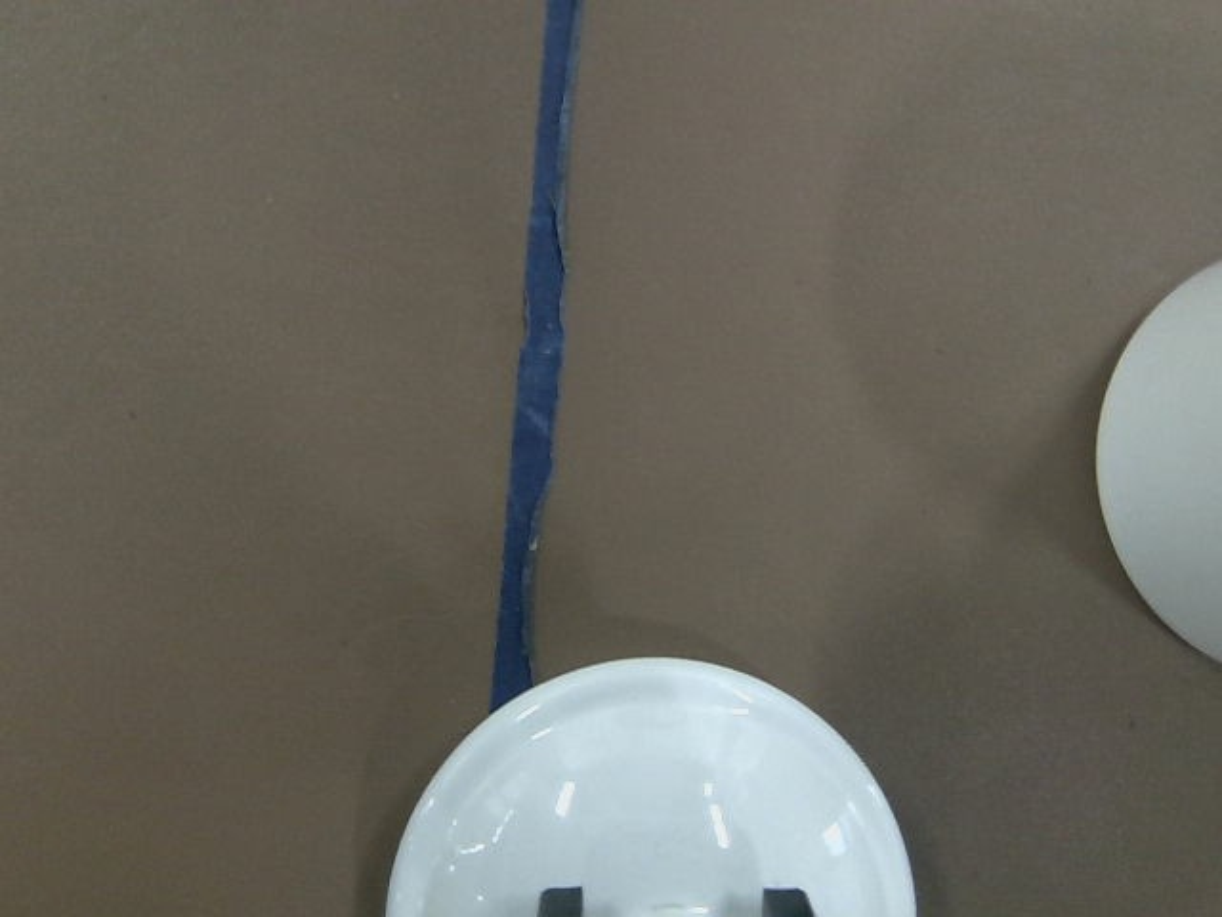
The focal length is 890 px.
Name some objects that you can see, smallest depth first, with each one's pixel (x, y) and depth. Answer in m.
- white round dish: [644, 786], 0.177 m
- white round dish: [1159, 434], 0.179 m
- blue tape strip: [541, 354], 0.196 m

